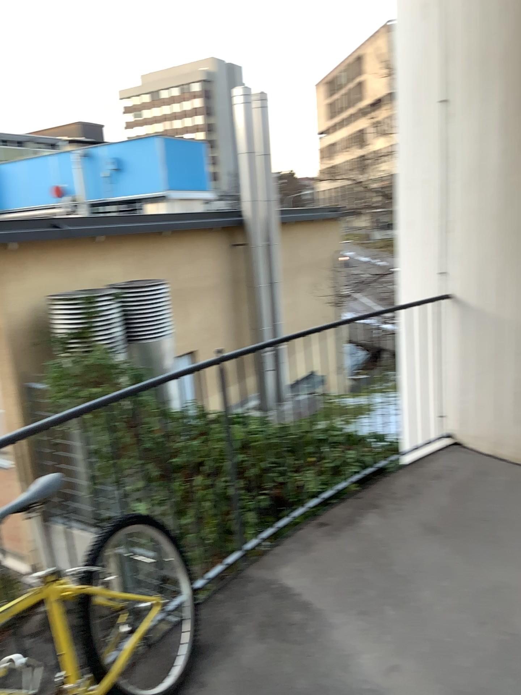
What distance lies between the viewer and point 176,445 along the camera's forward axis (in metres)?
2.43

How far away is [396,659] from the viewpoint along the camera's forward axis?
82.2 inches

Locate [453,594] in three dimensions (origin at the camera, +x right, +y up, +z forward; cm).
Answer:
(81, -107, 241)

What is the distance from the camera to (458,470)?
11.5 feet

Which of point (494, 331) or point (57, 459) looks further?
point (494, 331)

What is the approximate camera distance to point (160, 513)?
2275mm

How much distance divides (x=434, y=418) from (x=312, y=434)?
1383mm

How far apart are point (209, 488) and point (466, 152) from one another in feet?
8.24

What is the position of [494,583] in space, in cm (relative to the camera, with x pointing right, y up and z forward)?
(100, -104, 246)

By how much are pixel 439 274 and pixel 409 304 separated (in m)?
0.34

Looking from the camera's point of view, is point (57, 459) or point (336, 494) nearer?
point (57, 459)

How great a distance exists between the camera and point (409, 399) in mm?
4312

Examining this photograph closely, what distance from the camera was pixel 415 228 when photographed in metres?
3.99

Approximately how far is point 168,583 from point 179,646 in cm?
25

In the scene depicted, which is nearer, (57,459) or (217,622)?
(57,459)

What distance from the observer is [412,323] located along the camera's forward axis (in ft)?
13.8

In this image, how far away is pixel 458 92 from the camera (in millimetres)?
3479

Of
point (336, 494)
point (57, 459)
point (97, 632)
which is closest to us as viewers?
point (97, 632)

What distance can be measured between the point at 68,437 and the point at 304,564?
1331 mm

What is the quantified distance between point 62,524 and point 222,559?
1.00 meters

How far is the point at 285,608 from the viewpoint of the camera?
2.40 meters

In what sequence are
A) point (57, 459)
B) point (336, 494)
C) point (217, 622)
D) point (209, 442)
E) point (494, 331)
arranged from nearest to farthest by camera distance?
point (57, 459), point (217, 622), point (209, 442), point (336, 494), point (494, 331)

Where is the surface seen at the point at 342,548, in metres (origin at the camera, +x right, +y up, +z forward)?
(0.40, -1.01, 2.79)
